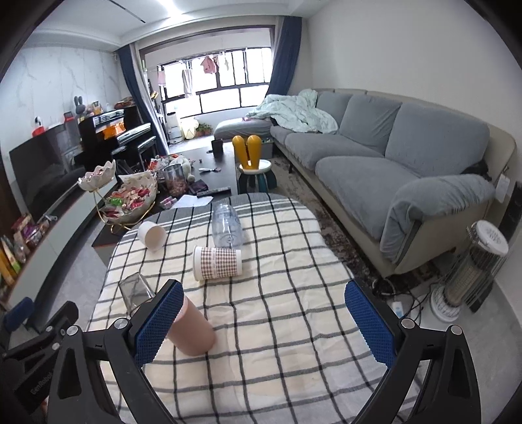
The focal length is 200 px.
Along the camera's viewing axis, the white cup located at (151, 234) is 44.7 centimetres out.
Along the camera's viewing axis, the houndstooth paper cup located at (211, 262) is 36.2 centimetres out.
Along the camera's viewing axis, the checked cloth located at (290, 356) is 26.0 centimetres out.
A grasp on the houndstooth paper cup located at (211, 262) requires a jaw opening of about 5.8 centimetres.
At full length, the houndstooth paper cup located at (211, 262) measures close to 9.2 centimetres.
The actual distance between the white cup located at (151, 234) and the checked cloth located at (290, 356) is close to 41.4 centimetres.
